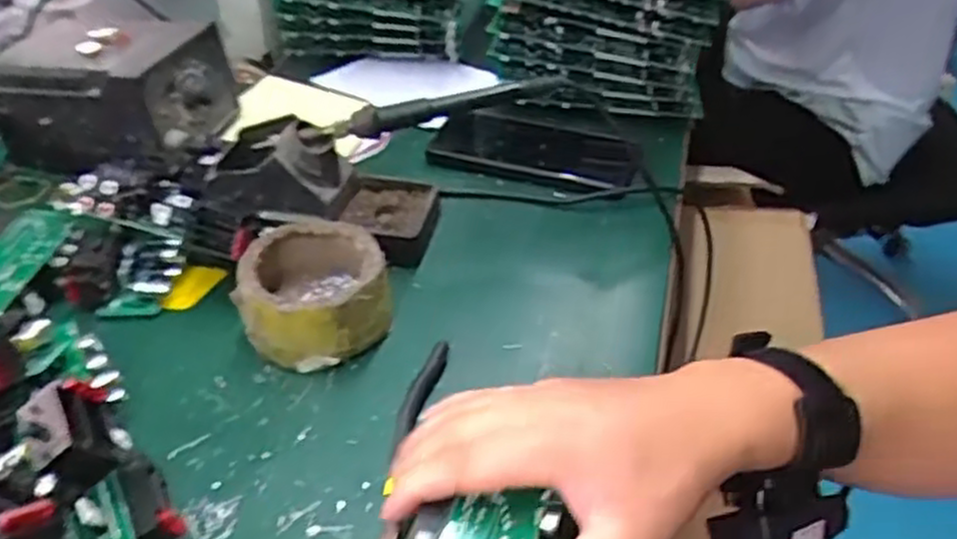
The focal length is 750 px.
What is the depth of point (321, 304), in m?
0.423
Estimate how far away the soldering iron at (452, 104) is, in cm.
50.3
